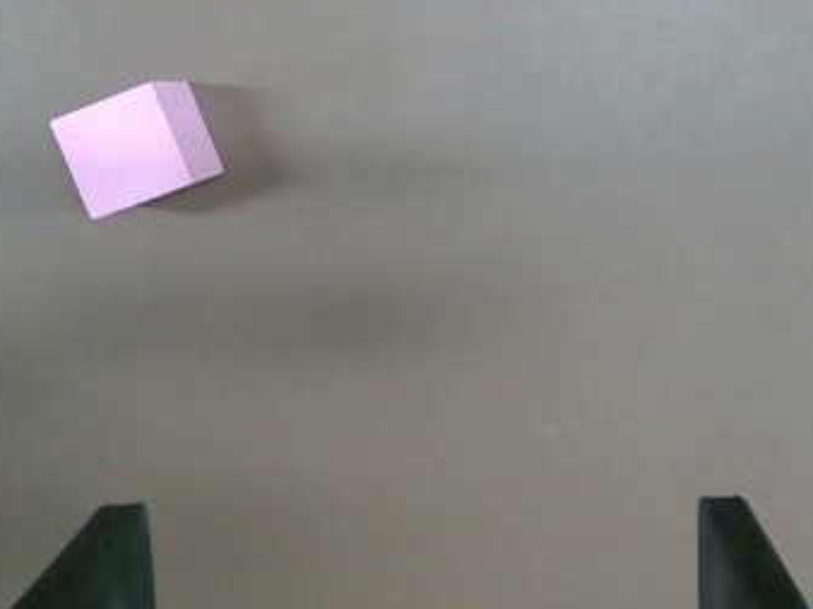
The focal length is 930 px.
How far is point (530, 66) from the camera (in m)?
0.552
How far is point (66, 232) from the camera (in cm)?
57.3
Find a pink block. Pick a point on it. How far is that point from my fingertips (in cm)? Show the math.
Where the fingertips would meet: at (428, 511), depth ≈ 16.4 cm
Pink block: at (138, 145), depth ≈ 50.3 cm
Forward = object depth - fingertip depth = 50.3 - 16.4 = 33.9 cm
Right of the fingertips ≈ -17.9 cm
Down from the fingertips ≈ -7.4 cm
Straight-line distance = √(forward² + right² + down²) = √(33.9² + (-17.9)² + (-7.4)²) = 39.0 cm
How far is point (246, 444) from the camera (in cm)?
58.3
